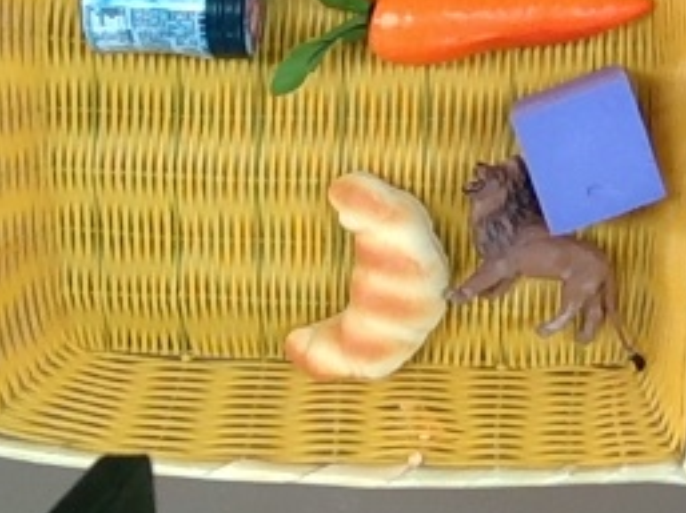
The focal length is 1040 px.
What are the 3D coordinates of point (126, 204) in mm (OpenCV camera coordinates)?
(-116, -30, 599)

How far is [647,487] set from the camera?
596mm

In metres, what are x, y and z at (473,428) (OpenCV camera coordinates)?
(0.070, 0.090, 0.560)

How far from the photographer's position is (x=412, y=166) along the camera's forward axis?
560mm

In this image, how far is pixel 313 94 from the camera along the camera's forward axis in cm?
55.9

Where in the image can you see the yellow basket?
[321,458]

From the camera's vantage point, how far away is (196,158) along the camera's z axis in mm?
583

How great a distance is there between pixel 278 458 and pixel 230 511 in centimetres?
9.8

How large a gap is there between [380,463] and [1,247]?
0.230 m

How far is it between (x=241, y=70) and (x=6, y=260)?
16.0cm

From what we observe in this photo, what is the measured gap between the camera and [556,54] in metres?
0.526

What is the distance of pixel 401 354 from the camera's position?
1.840 feet

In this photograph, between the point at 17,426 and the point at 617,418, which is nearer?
the point at 617,418

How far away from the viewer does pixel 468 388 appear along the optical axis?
579mm

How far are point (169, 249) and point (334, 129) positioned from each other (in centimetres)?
11.6

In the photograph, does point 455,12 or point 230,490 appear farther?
point 230,490

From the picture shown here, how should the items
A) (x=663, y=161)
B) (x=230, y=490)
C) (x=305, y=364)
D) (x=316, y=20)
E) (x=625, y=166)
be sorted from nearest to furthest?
(x=625, y=166)
(x=663, y=161)
(x=316, y=20)
(x=305, y=364)
(x=230, y=490)

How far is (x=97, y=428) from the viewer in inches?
23.50
